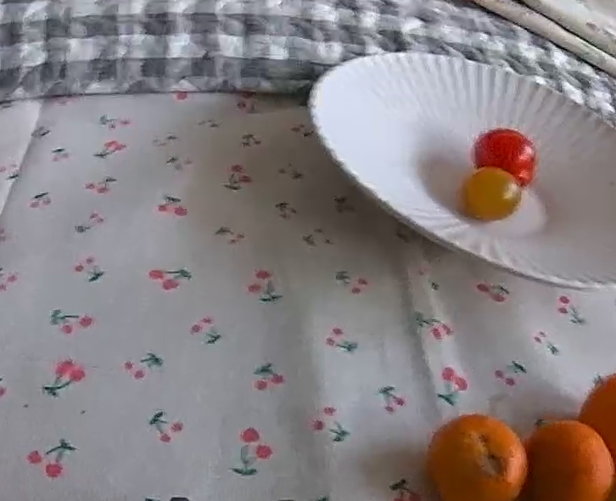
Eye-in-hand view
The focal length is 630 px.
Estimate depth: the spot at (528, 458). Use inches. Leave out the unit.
8.0
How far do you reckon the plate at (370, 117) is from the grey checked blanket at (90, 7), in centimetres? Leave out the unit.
19.2
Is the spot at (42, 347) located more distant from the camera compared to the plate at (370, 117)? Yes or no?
No
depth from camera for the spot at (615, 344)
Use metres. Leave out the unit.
0.281
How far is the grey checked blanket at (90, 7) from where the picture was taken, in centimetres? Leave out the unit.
37.0
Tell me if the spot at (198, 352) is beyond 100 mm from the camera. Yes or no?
Yes
